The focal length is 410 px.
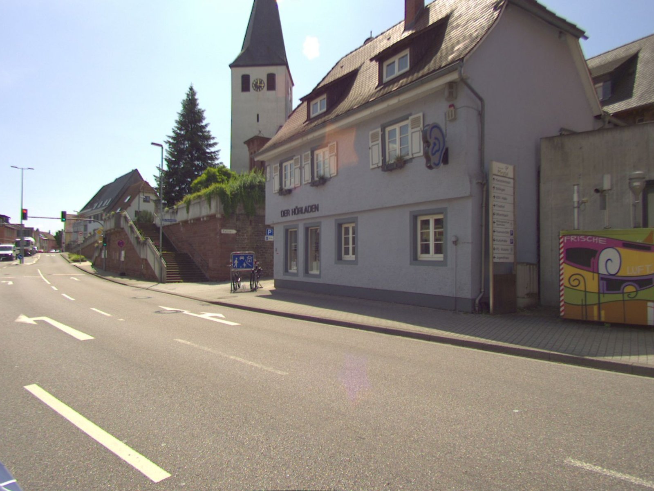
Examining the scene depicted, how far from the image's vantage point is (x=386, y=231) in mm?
12234

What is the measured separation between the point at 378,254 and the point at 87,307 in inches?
358

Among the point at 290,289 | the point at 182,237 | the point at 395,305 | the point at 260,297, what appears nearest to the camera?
the point at 395,305

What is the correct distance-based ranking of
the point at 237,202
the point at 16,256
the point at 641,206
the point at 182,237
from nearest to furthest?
the point at 641,206 → the point at 237,202 → the point at 182,237 → the point at 16,256

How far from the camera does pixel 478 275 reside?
10005 millimetres

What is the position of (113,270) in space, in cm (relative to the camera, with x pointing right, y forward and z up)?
(-2073, 3824, -236)

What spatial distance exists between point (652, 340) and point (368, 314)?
538 cm

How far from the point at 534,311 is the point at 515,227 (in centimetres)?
209

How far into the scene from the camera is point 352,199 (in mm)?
13290

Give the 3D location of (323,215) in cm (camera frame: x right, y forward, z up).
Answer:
(-12, 1456, 104)

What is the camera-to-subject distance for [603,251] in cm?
854

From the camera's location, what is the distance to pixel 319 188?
14.7 metres

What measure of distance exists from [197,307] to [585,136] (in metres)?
12.0

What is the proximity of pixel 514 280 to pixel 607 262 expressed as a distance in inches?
76.6

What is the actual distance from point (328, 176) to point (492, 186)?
5.78 meters

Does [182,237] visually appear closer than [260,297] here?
No

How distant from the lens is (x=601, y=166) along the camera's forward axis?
10774 mm

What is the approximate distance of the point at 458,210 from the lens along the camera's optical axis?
406 inches

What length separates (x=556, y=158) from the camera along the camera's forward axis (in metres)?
11.3

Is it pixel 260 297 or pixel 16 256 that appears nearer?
pixel 260 297

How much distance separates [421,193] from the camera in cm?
1104

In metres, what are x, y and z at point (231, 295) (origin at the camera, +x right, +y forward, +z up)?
(-3.85, 16.14, -1.94)

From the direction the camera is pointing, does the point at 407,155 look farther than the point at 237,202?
No
